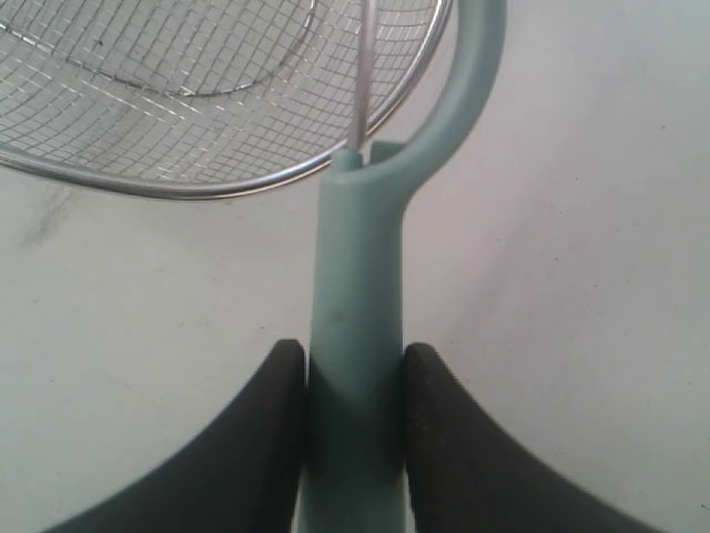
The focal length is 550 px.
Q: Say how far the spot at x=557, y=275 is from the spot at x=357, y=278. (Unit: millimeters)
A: 204
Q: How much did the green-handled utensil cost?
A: Can't tell from the photo.
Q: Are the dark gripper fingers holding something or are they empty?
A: They are closed around a dull green handle.
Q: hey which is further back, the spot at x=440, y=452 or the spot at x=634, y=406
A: spot at x=634, y=406
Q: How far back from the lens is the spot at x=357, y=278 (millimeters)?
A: 113
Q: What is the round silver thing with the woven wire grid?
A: A wire-mesh strainer or basket.
